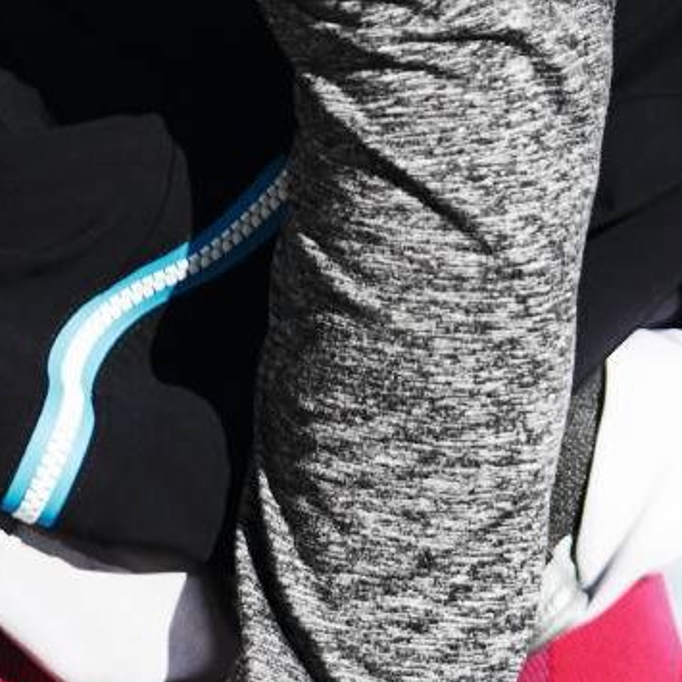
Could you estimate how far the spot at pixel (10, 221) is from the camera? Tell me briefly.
Measured from the camera, the spot at pixel (10, 221) is 117.8 centimeters away.
